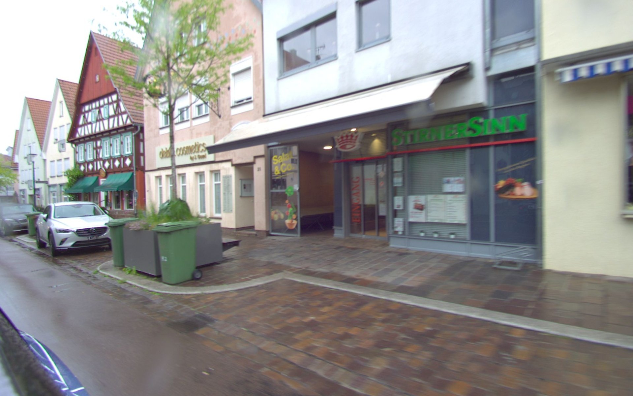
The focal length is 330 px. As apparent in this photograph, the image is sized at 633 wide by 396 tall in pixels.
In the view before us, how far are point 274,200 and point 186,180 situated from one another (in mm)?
5131

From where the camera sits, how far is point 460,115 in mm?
7114

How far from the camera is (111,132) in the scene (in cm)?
2181

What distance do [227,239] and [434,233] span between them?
4.81 meters

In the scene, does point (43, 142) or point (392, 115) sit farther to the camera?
point (43, 142)

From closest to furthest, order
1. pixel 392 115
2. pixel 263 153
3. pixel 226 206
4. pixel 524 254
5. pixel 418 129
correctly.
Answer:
pixel 392 115 → pixel 524 254 → pixel 418 129 → pixel 263 153 → pixel 226 206

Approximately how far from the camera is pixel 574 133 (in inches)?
212

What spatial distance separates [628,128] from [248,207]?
10.8 meters

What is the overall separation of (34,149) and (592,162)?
4661 cm

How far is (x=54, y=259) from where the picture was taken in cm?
940

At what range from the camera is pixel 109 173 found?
73.4 feet

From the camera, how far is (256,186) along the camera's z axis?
11.5 meters

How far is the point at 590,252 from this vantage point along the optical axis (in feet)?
17.5

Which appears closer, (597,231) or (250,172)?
(597,231)

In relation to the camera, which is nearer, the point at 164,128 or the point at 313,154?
the point at 313,154

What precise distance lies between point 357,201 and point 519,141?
455cm

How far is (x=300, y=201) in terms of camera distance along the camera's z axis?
1279 centimetres

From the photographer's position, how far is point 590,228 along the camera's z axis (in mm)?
5284

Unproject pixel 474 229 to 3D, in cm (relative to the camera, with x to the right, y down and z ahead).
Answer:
(337, 65, 680)

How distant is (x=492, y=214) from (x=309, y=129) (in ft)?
13.1

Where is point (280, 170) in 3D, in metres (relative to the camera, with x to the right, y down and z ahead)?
(-1.06, -0.86, 11.25)

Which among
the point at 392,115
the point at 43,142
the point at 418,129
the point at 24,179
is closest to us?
the point at 392,115

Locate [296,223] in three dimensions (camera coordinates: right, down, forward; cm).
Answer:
(-48, 83, 1061)
